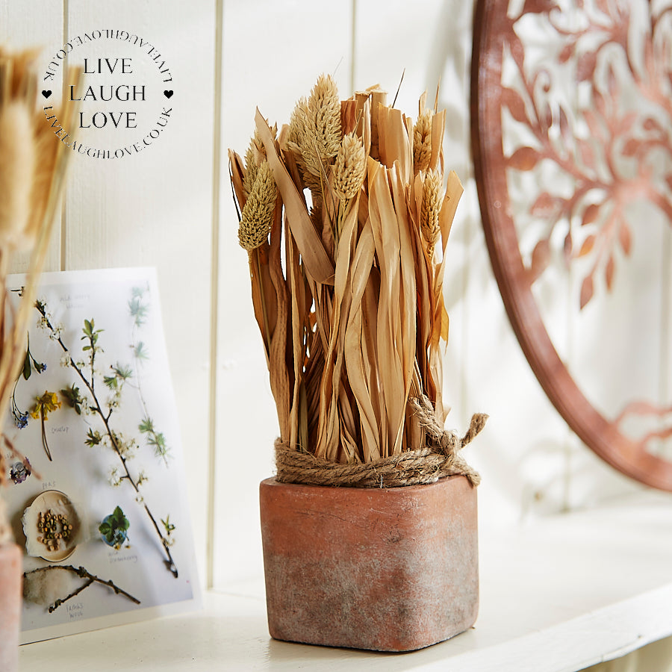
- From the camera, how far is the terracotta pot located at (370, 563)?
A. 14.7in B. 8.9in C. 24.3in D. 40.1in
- C. 24.3in
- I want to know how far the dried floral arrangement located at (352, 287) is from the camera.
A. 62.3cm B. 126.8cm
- A. 62.3cm
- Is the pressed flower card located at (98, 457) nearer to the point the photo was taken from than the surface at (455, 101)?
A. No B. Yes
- B. Yes
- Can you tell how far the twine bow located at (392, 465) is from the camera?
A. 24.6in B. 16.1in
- A. 24.6in
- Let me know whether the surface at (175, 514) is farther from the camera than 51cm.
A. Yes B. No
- A. Yes
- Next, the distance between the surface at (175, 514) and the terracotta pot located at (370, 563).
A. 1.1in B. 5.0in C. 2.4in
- B. 5.0in
